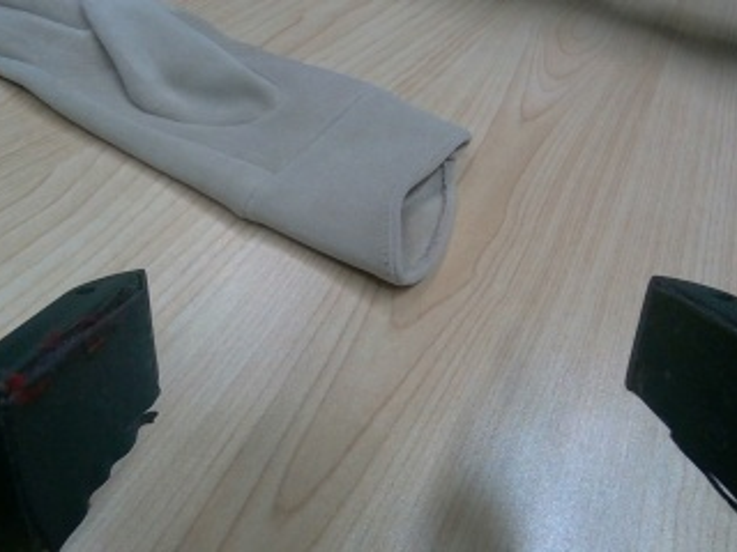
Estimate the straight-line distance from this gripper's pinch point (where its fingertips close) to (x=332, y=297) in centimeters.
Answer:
3.8

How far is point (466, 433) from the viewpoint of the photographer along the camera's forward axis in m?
0.13

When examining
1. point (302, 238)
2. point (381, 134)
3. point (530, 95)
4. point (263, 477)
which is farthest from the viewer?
point (530, 95)

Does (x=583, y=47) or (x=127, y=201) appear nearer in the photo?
(x=127, y=201)

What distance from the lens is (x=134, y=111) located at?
194 millimetres

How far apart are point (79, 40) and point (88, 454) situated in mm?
212

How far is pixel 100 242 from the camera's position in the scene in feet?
0.50

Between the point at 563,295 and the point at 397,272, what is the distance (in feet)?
0.18

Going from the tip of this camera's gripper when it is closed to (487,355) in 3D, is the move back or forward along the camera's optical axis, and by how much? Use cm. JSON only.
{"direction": "forward", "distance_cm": 2.9}

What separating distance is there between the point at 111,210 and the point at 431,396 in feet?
0.39

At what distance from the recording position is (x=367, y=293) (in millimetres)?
152

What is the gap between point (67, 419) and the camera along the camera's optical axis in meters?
0.06

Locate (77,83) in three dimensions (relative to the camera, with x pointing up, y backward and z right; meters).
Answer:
(0.079, -0.198, -0.119)

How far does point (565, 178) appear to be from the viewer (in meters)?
0.20

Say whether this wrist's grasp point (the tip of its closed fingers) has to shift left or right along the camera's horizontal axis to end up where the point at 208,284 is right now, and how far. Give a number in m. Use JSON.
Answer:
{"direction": "left", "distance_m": 0.052}

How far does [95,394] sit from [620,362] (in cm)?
13.6

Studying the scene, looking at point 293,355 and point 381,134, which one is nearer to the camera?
point 293,355

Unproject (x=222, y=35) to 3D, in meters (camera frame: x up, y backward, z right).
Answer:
(0.116, -0.237, -0.071)

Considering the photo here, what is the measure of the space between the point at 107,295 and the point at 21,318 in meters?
0.08

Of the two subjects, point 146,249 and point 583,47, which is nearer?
point 146,249

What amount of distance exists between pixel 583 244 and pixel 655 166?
6.6cm

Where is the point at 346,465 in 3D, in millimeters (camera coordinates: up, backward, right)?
(-45, -118, -5)

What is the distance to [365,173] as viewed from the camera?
0.18 m

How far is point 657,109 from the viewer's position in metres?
0.24

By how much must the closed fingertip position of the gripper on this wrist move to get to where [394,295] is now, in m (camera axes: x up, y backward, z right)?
(0.002, -0.039, 0.004)

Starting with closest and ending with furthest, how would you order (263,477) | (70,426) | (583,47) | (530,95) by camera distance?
(70,426) → (263,477) → (530,95) → (583,47)

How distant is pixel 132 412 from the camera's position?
0.08 metres
